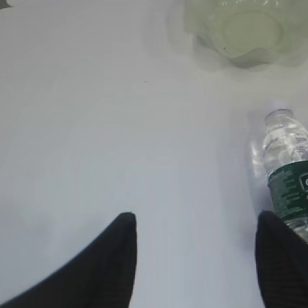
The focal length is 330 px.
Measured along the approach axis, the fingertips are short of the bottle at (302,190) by one hundred eighty-three millimetres.
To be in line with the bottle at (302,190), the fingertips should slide one hundred seven millimetres right.
